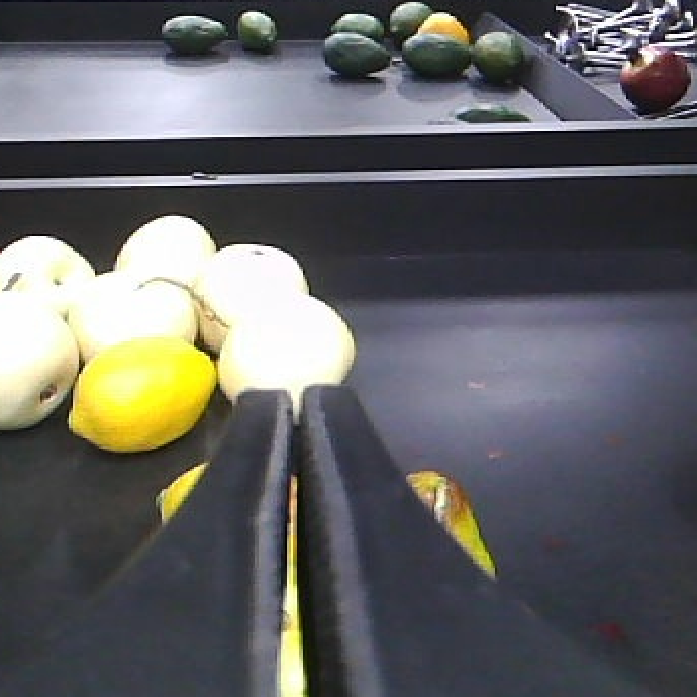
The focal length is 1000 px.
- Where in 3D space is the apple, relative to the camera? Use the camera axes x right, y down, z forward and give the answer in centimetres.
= [-16.8, 8.4, 59.0]
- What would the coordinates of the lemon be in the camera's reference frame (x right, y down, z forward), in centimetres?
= [-8.4, 10.4, 57.7]
